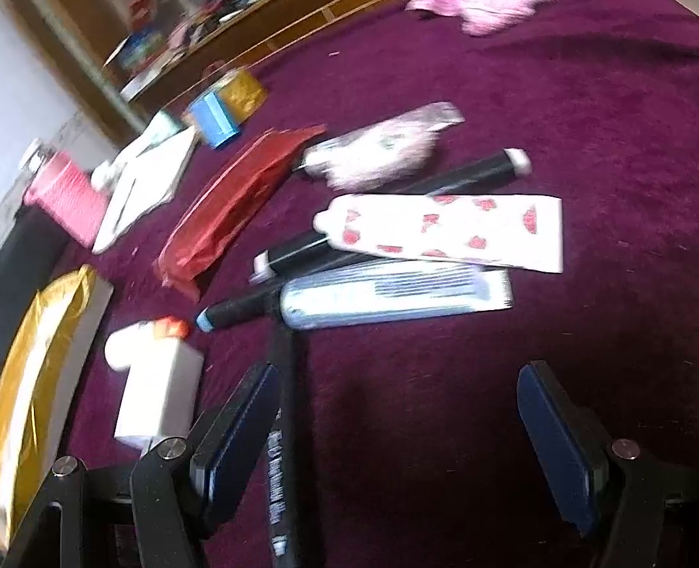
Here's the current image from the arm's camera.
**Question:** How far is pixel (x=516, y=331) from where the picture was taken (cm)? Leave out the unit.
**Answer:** 13.6

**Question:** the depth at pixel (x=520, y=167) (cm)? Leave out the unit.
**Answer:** 16.9

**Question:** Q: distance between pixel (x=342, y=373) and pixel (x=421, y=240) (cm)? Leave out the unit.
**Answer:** 6.5

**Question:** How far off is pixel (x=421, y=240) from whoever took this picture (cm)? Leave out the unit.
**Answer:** 15.7

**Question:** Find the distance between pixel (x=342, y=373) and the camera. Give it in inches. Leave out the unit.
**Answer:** 6.6

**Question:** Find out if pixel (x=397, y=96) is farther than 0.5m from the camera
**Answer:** No.

